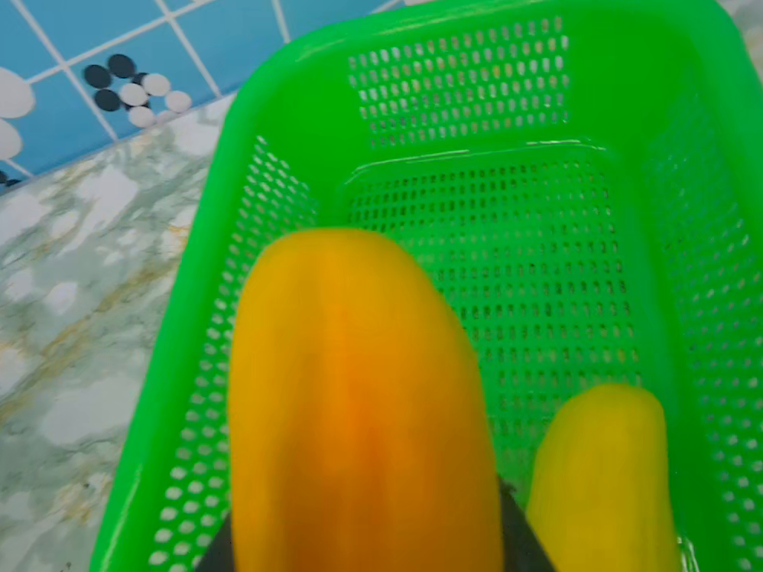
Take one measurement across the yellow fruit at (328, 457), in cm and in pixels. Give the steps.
True size ~ 3.8 cm
Endpoints: (232, 459), (492, 454)
Apparent size = sqrt((492 - 232)**2 + (459 - 454)**2) = 260 px
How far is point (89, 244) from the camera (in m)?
0.430
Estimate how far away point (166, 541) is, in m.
0.207
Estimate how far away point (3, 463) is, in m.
0.346
